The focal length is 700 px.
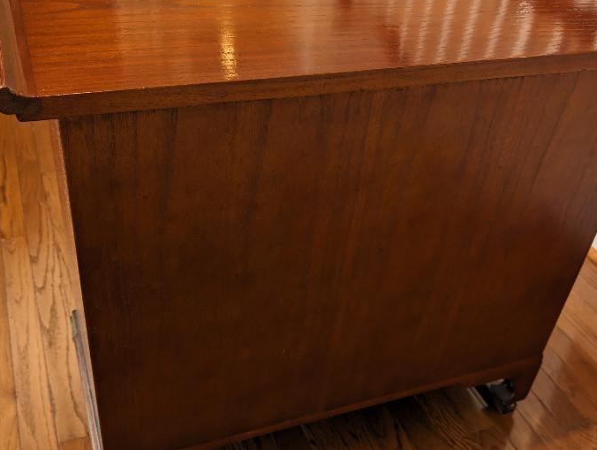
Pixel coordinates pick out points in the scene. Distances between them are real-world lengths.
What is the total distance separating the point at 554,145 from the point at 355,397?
1.98 feet

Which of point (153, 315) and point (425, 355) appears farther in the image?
point (425, 355)

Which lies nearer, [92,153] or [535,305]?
[92,153]

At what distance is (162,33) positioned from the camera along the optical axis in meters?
0.98

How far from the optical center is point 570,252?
135 centimetres

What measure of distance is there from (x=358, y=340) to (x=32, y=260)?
1.04 meters

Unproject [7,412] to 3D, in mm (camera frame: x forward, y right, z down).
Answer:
(1472, -621, 399)

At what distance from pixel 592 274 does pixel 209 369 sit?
4.35 feet

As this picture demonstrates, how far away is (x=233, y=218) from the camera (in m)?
1.01

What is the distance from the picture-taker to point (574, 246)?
4.41 ft

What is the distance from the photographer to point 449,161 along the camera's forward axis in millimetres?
1096

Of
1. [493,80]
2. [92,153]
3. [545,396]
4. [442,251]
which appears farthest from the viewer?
[545,396]

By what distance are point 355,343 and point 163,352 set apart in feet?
1.20

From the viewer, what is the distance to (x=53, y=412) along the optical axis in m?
1.49

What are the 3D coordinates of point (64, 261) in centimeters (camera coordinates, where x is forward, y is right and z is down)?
(190, -64, 10)

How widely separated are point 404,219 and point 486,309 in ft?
1.14

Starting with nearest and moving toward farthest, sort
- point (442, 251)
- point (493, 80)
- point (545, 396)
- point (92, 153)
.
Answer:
point (92, 153) < point (493, 80) < point (442, 251) < point (545, 396)

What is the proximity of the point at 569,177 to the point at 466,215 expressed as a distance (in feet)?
0.64

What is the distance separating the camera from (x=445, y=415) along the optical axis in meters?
1.58

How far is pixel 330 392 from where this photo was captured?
4.42 ft

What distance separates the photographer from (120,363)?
42.7 inches

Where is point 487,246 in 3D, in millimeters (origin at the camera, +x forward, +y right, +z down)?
(1254, 332, 38)

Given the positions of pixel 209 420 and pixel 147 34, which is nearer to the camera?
pixel 147 34
